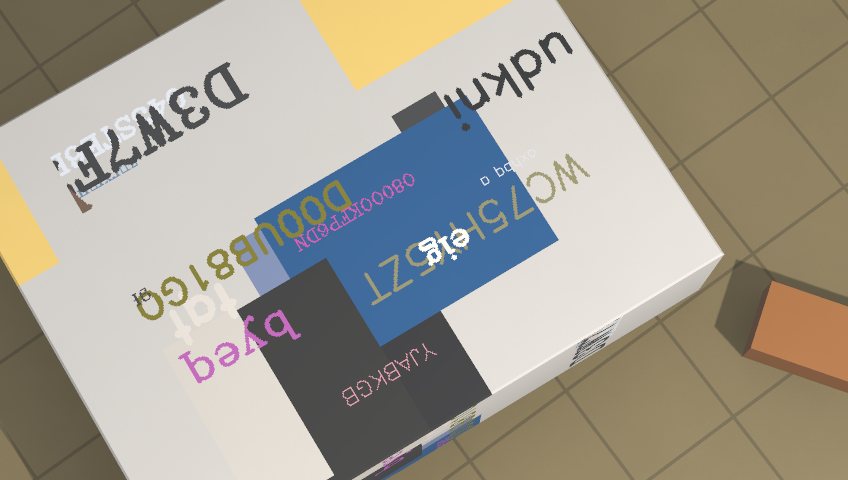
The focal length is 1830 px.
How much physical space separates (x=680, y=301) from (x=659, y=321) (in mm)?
11

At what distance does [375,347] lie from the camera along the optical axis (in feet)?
1.949

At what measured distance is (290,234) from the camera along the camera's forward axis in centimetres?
60.3

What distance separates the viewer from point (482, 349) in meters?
0.594

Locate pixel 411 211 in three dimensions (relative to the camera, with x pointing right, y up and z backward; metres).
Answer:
(-0.004, 0.009, -0.604)

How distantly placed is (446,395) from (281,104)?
11.3 centimetres

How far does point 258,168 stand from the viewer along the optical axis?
0.608m

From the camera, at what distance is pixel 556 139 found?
24.01 inches

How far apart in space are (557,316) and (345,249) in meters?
0.073

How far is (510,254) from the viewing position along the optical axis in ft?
1.972

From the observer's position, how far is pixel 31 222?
0.604 m

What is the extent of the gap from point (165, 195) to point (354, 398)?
0.093 meters

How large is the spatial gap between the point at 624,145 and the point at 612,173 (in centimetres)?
1.1

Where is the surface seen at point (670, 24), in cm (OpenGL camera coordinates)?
(9.2, 8.0, -68.2)

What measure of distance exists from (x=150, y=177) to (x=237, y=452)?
9.6cm

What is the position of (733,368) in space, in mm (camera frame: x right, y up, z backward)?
(110, -46, -653)

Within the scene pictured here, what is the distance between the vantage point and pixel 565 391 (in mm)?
651

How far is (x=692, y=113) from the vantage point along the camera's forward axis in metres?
0.674
